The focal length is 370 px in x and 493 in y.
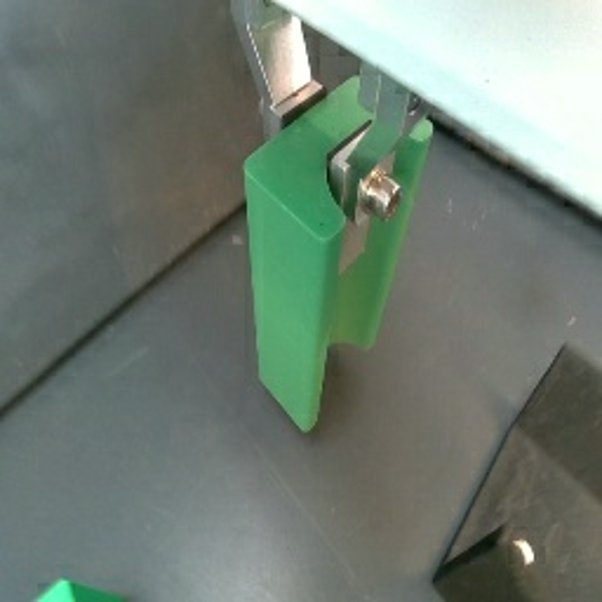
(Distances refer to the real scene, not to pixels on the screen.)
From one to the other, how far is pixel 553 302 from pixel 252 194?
0.214 m

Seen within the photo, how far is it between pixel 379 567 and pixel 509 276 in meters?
0.168

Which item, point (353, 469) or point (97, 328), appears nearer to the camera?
point (353, 469)

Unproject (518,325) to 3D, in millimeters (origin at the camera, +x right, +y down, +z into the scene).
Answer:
(141, 10, 230)

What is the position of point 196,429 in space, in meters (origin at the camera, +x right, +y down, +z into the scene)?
(-0.055, 0.053, 0.208)

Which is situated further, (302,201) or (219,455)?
(219,455)

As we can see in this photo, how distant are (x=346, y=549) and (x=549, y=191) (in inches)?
9.91

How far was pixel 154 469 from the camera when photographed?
198mm

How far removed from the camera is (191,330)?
0.237m

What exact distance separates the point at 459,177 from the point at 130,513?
0.287 m

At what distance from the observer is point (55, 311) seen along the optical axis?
22.0cm

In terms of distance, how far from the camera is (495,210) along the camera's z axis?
0.276m

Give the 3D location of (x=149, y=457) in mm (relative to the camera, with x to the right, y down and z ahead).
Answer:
(-79, 63, 201)

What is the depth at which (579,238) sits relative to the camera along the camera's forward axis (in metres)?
0.260

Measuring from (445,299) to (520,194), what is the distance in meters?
0.107

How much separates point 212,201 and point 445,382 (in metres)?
0.180

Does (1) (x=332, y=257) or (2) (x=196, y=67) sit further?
(2) (x=196, y=67)

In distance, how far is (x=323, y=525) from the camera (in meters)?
0.182

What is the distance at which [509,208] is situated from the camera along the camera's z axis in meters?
0.276

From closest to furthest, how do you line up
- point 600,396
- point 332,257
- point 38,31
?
point 332,257 → point 600,396 → point 38,31

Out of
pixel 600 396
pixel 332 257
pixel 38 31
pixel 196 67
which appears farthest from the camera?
pixel 196 67

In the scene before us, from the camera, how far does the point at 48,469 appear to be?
200 millimetres

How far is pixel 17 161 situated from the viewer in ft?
0.683
